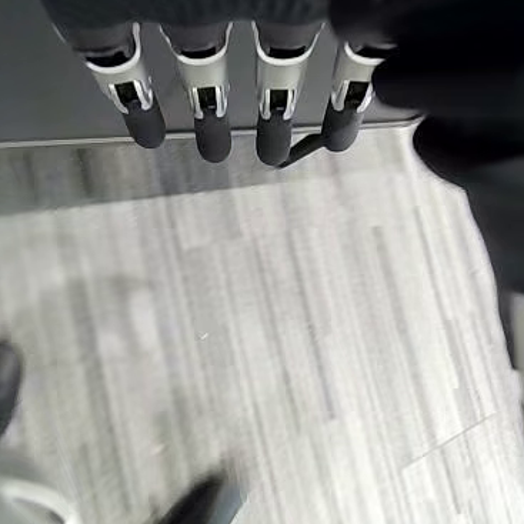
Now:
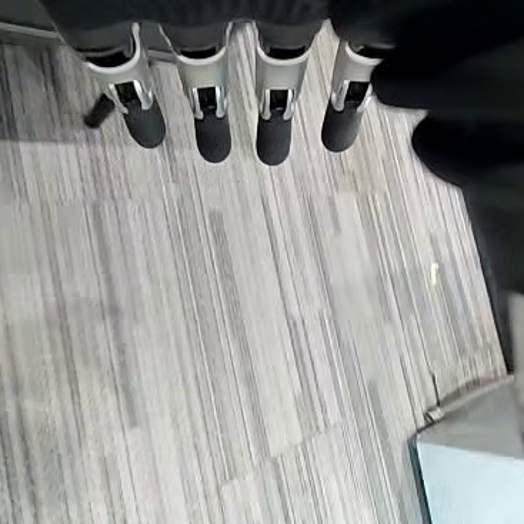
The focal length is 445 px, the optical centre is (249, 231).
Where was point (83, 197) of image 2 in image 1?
[279, 229]
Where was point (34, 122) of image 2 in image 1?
[242, 169]
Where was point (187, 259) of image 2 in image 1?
[359, 274]
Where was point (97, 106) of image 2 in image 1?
hidden
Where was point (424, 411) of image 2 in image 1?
out of view
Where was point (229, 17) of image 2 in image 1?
on the gripper
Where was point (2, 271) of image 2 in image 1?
[233, 296]
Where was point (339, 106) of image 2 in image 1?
on the gripper
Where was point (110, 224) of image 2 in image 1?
[300, 250]
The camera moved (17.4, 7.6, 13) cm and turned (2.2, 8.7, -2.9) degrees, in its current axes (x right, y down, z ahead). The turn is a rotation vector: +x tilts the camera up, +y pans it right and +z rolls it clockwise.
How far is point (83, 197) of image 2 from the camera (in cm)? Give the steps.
Match in image 1: (279, 229)
Lens distortion: small
Corrected for the turn = (279, 229) rotated by (-2.2, -8.7, 2.9) degrees = (211, 246)
Shift in x = 211 − 83 = 128 px
Pixels from centre = 211 − 249 = -38 px
Depth = (focal length × move right − pixels from centre × move ahead) / shift = (445 × 17.4 − (-38) × 13) / 128 = (7743 − (-494)) / 128 = 8237 / 128 = 64.4 cm
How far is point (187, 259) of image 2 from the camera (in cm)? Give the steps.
Match in image 1: (359, 274)
Lens distortion: small
Corrected for the turn = (359, 274) rotated by (-2.2, -8.7, 2.9) degrees = (287, 294)
Shift in x = 287 − 187 = 100 px
Pixels from centre = 287 − 249 = 38 px
Depth = (focal length × move right − pixels from centre × move ahead) / shift = (445 × 17.4 − 38 × 13) / 100 = (7743 − 494) / 100 = 7249 / 100 = 72.5 cm
